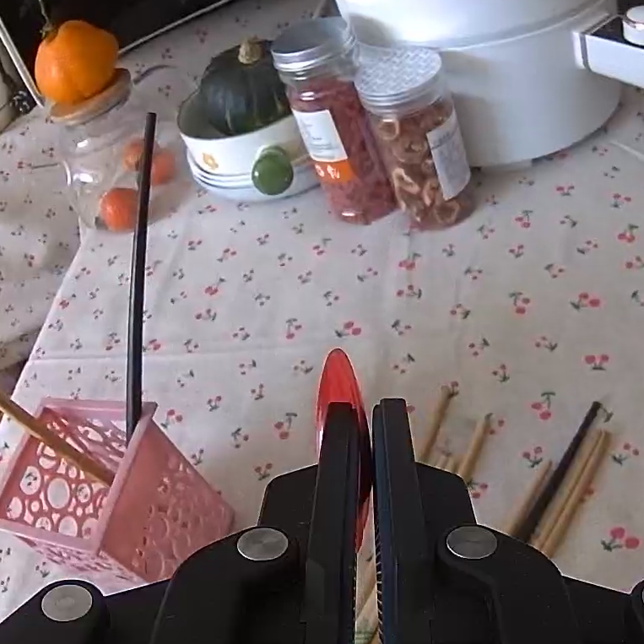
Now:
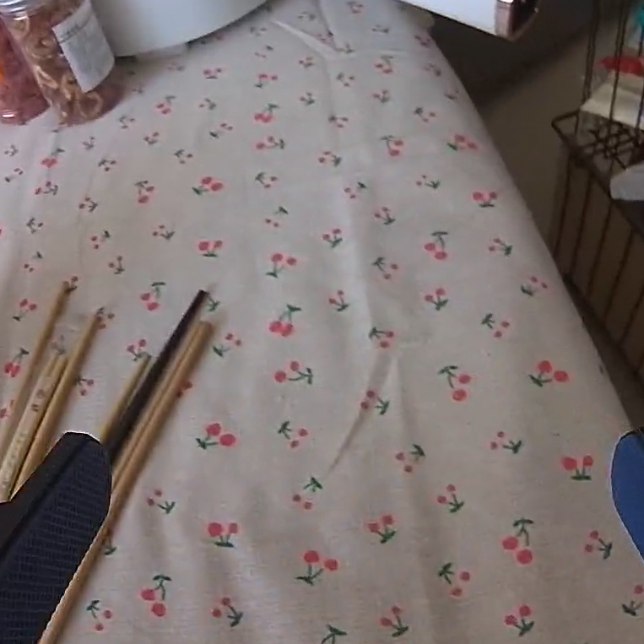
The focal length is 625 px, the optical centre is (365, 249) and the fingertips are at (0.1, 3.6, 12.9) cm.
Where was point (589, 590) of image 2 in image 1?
out of view
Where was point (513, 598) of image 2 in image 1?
out of view
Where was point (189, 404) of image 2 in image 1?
[592, 509]
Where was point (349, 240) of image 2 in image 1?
out of view
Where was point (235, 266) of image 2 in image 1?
[623, 379]
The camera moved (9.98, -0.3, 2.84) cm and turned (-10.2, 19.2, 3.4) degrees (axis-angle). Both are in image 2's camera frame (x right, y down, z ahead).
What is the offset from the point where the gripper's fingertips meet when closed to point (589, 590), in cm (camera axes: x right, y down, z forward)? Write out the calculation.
Same point in image 1: out of view, so can't triangulate
Depth by eye ~ 20.7 cm
Right of the camera ~ 8.8 cm
Down from the camera ~ 13.4 cm
Offset = (right, down, depth) - fingertips = (8.8, 13.4, 20.7) - (0.1, 3.6, 12.9) = (8.7, 9.8, 7.8) cm
Between the fingers? no
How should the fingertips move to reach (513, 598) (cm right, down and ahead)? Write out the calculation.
Same point in image 1: out of view, so can't triangulate
Depth by eye ~ 20.9 cm
Right of the camera ~ 5.7 cm
Down from the camera ~ 13.5 cm
Offset = (right, down, depth) - fingertips = (5.7, 13.5, 20.9) - (0.1, 3.6, 12.9) = (5.6, 9.9, 8.0) cm
Between the fingers? no
